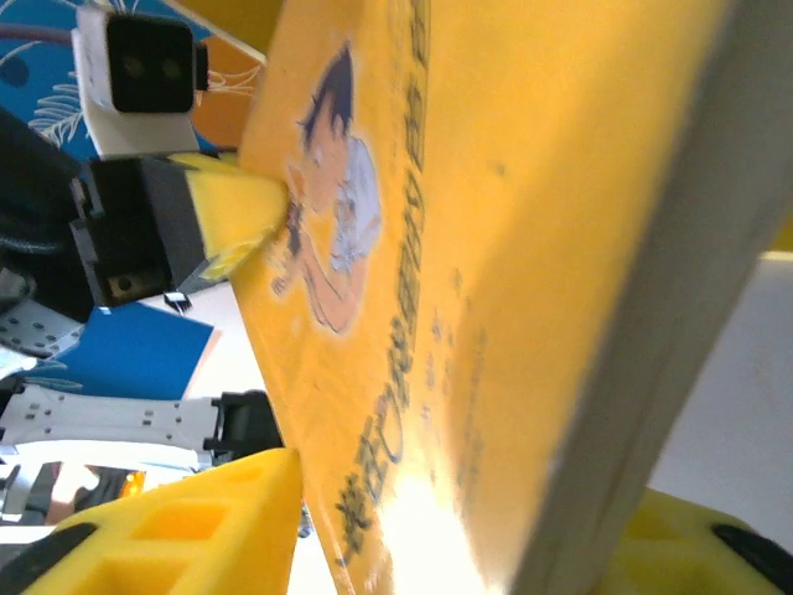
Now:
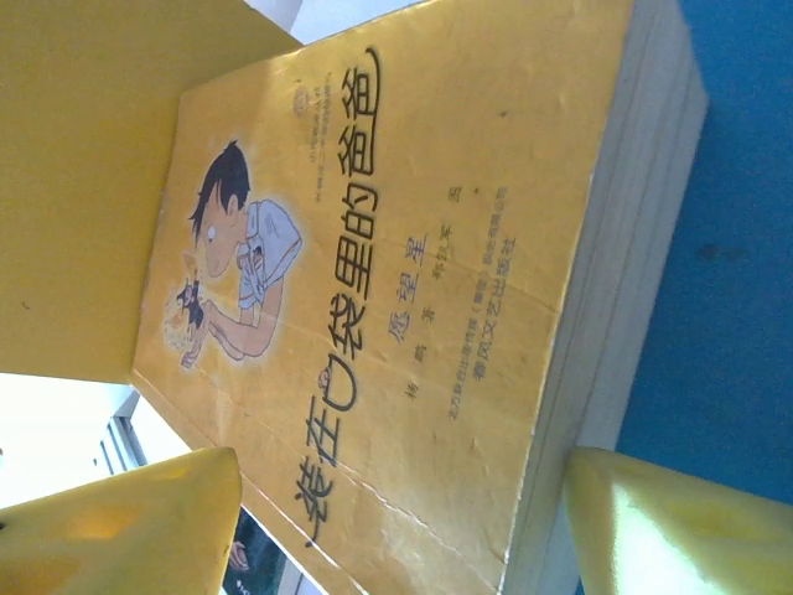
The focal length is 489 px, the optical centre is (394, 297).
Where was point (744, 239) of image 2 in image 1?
out of view
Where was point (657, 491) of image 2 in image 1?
on the gripper
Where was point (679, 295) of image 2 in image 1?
out of view
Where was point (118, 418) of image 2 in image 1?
hidden
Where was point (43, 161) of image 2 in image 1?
out of view
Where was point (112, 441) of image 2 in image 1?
hidden
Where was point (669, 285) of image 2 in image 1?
out of view
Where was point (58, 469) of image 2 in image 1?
[250, 363]
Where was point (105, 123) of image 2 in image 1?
out of view
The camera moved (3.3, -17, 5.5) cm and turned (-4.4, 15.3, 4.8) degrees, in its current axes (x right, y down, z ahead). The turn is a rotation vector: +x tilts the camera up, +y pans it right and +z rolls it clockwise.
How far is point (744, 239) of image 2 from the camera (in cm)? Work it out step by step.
In image 1: out of view, so can't triangulate
Estimated depth ≈ 10.8 cm
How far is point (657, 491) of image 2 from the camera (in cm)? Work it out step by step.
In image 1: it moves with the camera, so can't triangulate
Estimated depth ≈ 7.2 cm
